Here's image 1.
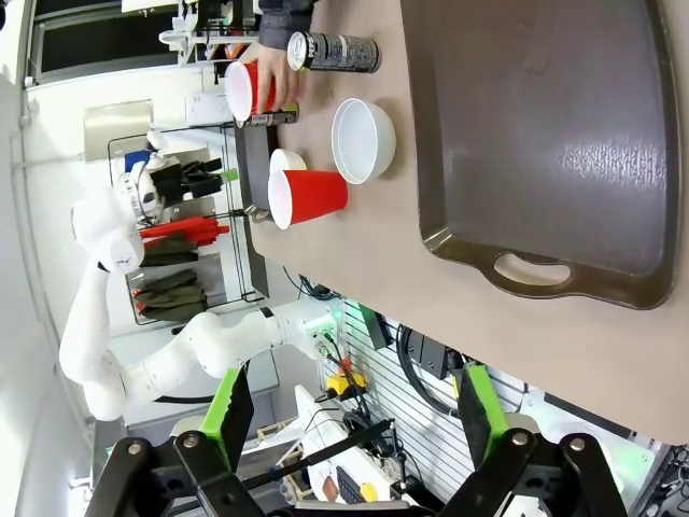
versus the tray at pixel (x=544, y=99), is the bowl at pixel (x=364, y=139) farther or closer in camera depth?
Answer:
Farther.
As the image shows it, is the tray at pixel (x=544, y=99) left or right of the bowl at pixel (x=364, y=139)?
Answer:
Right.
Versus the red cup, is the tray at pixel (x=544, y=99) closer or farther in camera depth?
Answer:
Closer.
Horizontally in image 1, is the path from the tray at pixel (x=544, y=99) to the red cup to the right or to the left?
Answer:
Left.
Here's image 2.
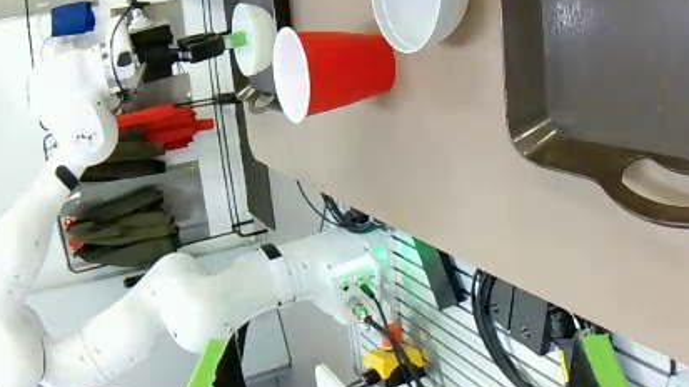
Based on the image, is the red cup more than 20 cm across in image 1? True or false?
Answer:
False.
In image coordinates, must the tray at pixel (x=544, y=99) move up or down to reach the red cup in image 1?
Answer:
Down.
